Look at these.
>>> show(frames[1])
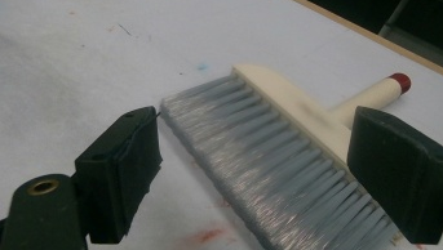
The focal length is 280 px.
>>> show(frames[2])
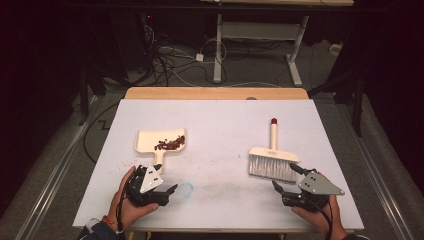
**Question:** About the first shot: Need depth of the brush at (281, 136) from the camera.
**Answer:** around 184 mm

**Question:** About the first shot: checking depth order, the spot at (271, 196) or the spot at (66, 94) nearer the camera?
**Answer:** the spot at (271, 196)

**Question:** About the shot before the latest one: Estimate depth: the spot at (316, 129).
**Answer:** around 185 mm

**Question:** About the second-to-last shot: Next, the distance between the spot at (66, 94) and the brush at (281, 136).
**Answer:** around 148 mm

